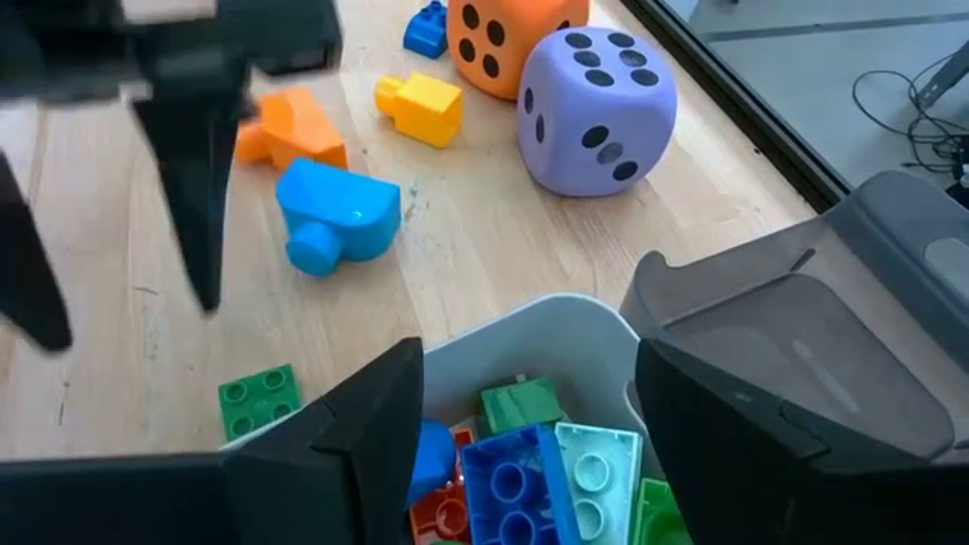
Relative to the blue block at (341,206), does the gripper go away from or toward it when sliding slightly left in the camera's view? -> toward
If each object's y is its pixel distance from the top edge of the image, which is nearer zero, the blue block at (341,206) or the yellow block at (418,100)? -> the yellow block
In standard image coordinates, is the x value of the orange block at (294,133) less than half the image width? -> yes
